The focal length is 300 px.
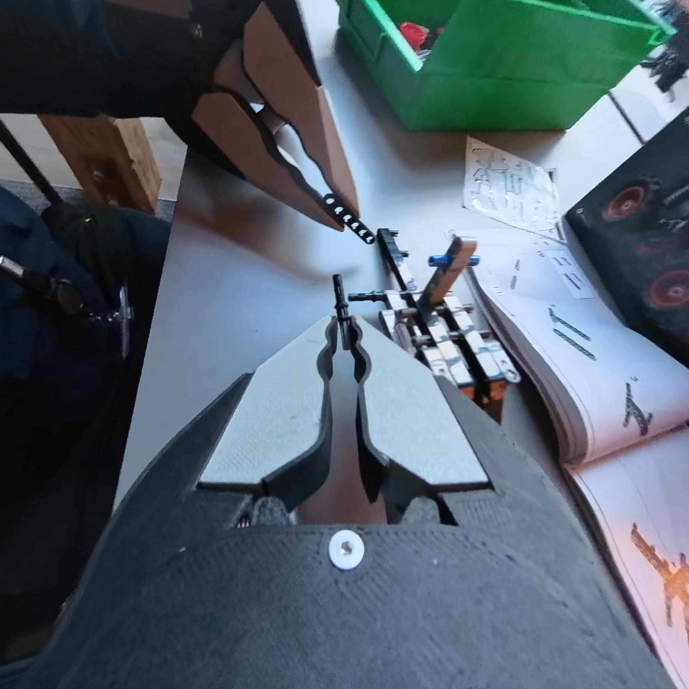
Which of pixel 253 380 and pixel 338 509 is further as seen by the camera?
pixel 338 509

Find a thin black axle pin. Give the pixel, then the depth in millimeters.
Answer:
(339, 299), 151 millimeters

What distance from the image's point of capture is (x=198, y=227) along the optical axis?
195 mm

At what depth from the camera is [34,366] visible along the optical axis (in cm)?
21.4

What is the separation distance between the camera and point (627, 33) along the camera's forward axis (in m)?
0.28

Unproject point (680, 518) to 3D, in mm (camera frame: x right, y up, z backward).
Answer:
(216, -112, -188)

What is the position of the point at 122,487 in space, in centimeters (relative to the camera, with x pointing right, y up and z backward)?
(-9.7, -6.3, -12.9)

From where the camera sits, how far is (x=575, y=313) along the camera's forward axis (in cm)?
23.9

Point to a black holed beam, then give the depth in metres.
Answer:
[349,220], 0.186 metres

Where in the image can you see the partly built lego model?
(446, 338)

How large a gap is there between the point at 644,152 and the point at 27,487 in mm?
561

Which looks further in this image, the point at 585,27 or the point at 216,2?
the point at 585,27

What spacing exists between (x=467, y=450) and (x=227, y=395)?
6.7 centimetres

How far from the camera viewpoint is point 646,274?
0.25m

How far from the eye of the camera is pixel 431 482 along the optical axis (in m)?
0.06

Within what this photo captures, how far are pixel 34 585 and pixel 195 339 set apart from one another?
0.24 metres

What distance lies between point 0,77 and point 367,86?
31.3 centimetres

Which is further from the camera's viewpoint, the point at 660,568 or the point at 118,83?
the point at 118,83

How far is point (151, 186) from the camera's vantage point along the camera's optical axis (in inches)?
40.92

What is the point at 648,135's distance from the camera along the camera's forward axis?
1.495 ft

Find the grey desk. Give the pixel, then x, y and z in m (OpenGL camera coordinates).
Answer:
(229, 307), at (-0.068, 0.022, -0.177)
